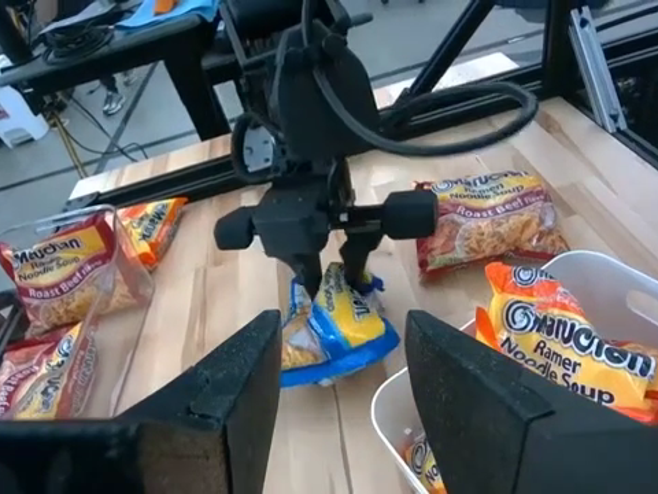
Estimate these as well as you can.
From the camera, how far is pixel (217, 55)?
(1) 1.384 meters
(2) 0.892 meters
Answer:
(2) 0.892 meters
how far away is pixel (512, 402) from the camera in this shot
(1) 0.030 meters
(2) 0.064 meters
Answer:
(2) 0.064 meters
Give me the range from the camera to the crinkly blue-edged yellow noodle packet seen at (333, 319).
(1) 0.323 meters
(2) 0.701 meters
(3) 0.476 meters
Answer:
(1) 0.323 meters
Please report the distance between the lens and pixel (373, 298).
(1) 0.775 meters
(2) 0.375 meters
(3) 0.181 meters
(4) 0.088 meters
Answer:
(2) 0.375 meters
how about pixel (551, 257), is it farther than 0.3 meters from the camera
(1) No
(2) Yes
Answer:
(2) Yes
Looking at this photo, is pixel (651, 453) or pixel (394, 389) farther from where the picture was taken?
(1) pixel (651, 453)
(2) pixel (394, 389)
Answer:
(2) pixel (394, 389)
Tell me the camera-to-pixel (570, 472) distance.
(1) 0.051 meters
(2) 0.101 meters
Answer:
(1) 0.051 meters
